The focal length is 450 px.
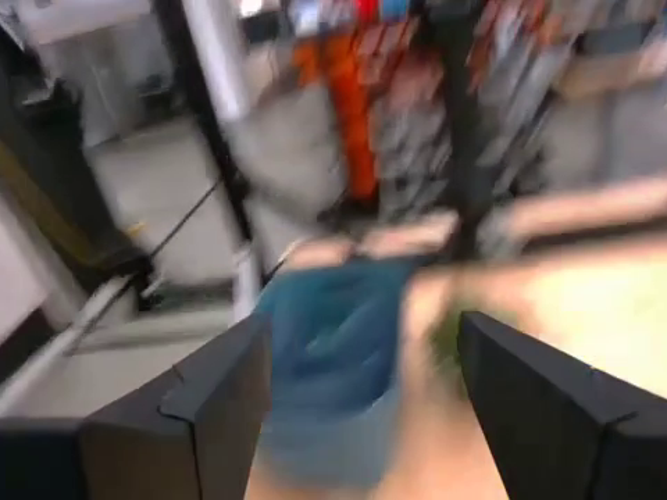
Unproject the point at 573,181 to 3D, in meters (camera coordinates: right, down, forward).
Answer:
(1.456, -0.419, 2.774)

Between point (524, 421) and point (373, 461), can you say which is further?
point (373, 461)

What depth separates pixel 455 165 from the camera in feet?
2.23

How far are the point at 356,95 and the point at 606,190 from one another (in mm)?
2009

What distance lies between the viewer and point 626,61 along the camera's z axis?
2.04 meters

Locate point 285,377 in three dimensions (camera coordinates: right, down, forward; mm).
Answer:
(-53, 138, 483)

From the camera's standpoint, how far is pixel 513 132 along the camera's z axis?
224.6 cm

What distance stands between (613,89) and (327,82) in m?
1.52

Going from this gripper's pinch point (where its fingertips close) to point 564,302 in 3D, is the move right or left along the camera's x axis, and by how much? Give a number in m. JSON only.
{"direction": "right", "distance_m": 0.309}

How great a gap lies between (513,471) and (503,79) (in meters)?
2.37

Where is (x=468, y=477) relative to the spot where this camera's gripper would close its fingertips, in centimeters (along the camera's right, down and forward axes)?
(12.3, 19.9, 32.3)

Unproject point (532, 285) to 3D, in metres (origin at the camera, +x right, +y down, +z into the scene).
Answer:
(0.293, 0.052, 0.670)

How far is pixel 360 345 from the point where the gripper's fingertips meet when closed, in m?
0.39

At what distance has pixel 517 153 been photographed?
2.29 metres

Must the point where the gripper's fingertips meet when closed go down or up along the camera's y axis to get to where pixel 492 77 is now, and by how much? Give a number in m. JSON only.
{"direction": "up", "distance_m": 0.848}

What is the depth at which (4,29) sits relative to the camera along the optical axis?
575 millimetres

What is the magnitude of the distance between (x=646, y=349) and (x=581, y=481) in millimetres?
563

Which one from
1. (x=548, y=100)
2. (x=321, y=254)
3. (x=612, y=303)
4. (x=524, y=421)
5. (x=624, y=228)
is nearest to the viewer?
(x=524, y=421)

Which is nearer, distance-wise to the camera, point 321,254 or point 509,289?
point 509,289

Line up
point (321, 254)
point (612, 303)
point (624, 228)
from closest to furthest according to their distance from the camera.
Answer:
point (612, 303) < point (624, 228) < point (321, 254)

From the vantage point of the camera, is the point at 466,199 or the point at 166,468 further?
the point at 466,199

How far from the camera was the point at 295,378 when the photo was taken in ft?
1.57

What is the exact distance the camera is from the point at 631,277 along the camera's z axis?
0.63 meters

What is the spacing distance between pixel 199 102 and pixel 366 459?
52.5 cm

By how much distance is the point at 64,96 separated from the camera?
68.6 centimetres

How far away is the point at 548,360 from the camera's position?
7.8 centimetres

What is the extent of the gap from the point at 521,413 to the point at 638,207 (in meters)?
0.83
